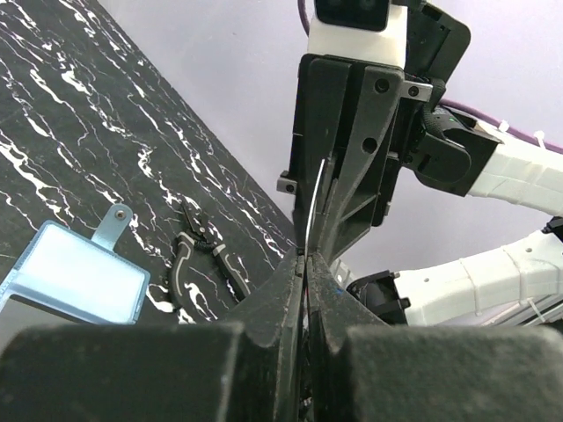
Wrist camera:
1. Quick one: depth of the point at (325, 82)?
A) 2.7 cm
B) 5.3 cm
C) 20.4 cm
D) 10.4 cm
C
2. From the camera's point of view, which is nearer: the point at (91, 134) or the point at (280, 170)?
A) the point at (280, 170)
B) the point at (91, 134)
B
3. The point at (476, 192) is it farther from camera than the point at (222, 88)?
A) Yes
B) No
B
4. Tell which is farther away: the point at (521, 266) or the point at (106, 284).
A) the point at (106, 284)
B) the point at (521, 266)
B
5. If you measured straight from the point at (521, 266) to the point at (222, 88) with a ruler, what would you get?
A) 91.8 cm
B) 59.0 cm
B
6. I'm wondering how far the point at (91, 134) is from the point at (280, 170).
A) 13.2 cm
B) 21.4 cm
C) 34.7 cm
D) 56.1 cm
C
